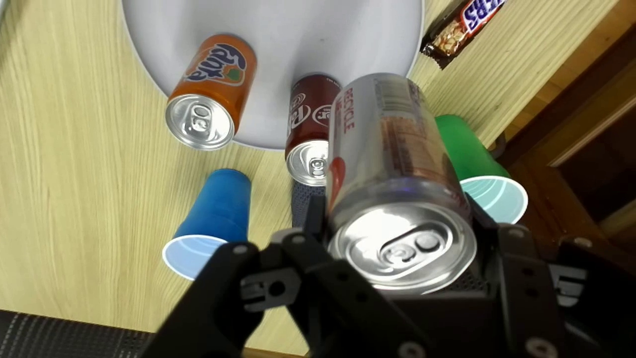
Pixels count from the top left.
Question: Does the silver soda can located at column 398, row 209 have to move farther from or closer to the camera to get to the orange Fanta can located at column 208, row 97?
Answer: farther

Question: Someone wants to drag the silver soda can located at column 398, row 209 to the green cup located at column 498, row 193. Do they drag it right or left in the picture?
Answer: right

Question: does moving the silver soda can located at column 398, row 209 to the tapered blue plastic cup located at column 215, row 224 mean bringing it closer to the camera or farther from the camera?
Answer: farther

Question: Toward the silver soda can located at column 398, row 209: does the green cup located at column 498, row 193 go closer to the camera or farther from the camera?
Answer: closer

